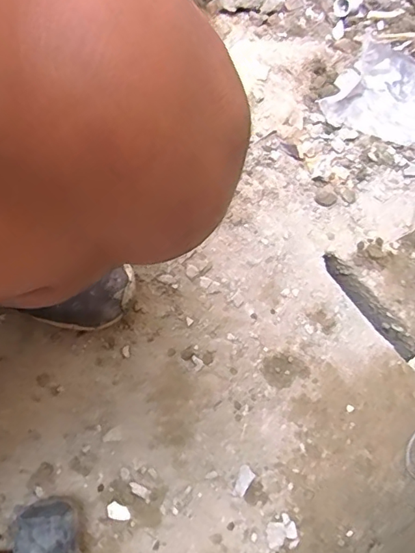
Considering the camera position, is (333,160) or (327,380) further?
(333,160)

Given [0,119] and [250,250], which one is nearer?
[0,119]

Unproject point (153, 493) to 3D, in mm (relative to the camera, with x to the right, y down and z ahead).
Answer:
(-55, 216, 525)

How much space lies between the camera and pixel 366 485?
1.774 ft

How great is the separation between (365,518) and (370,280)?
0.804 feet

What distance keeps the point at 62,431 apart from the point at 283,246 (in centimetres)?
32.2

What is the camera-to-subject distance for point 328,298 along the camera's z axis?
1.940 feet

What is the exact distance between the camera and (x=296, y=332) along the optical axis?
0.577 metres

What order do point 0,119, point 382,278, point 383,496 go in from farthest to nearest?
point 382,278, point 383,496, point 0,119

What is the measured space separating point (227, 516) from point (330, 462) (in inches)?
4.58

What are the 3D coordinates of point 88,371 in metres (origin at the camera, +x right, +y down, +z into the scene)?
(-0.130, 0.103, 0.551)

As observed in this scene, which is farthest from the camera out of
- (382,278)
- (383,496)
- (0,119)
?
(382,278)

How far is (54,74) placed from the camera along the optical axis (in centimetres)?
14.6

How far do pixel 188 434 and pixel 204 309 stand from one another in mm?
133

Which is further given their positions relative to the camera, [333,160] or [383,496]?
[333,160]

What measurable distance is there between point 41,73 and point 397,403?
0.530m

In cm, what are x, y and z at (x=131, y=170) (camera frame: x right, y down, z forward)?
(-2.5, -3.5, 15.9)

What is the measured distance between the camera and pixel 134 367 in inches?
21.86

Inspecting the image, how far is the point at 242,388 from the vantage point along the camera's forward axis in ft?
1.837

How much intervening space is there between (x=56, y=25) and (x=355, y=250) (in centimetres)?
51.6

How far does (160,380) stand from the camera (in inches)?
21.86

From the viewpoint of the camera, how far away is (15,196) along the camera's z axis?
17.0 centimetres

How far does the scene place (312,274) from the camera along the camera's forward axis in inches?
23.66
